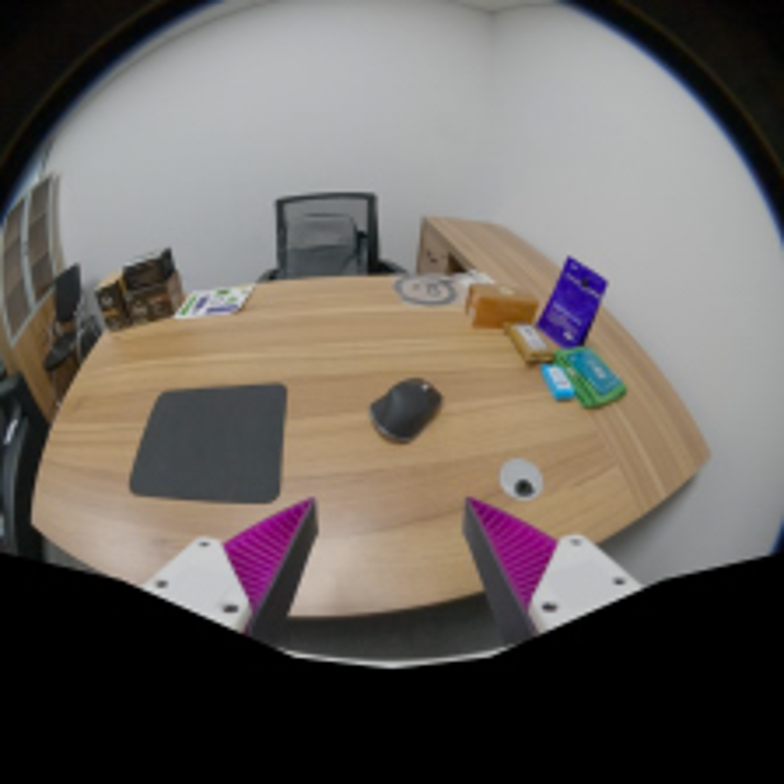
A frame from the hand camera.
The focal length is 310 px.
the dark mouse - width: 0.06 metres
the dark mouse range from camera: 0.41 metres
